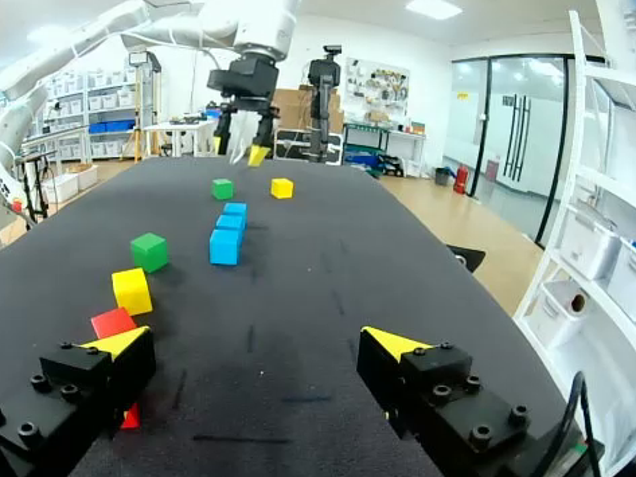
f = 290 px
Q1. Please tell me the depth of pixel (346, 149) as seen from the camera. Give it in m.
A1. 4.261 meters

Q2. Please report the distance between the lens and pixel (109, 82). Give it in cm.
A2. 317.3 centimeters

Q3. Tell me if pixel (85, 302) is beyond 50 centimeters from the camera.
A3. no

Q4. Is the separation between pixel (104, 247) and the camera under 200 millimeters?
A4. no

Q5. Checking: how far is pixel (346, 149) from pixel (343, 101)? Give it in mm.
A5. 907 millimeters

